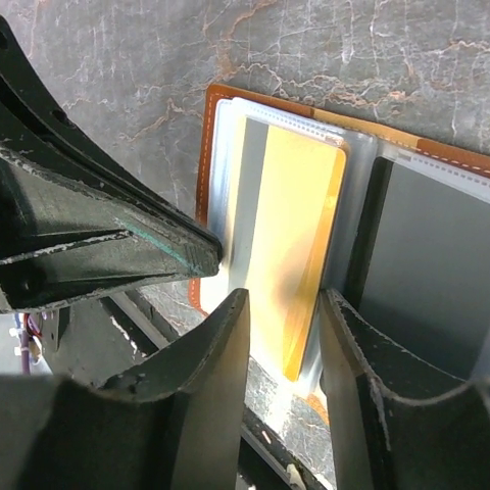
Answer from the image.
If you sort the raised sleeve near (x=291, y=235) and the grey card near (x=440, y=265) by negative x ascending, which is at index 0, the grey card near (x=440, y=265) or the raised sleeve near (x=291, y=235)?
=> the grey card
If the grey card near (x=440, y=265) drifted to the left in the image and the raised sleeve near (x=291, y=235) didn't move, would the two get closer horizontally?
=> yes
